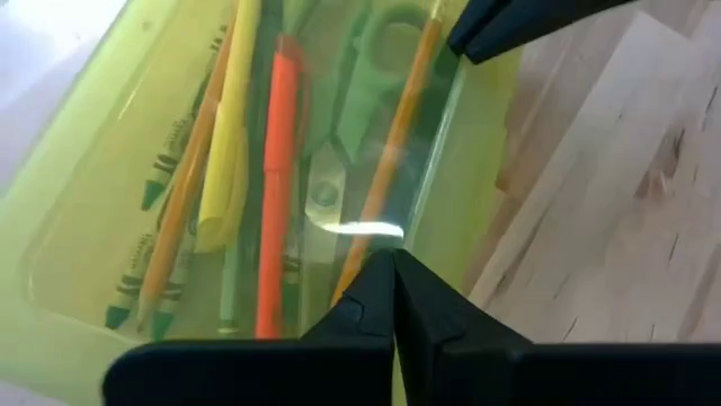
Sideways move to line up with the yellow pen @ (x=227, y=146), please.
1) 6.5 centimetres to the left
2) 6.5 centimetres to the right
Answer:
1
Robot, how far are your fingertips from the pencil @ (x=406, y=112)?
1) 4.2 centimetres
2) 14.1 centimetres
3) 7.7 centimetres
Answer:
3
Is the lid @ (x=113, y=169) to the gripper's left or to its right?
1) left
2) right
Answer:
1
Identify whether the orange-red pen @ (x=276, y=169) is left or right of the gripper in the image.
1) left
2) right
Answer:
1
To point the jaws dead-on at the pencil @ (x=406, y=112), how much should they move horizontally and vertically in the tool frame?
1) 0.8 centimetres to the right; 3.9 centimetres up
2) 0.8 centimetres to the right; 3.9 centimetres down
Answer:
1
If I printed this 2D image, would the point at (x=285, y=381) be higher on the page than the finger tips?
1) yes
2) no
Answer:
2
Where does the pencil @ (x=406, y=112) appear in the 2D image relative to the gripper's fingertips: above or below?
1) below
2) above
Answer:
2
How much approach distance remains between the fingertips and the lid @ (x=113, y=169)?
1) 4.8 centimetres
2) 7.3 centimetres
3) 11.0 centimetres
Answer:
1
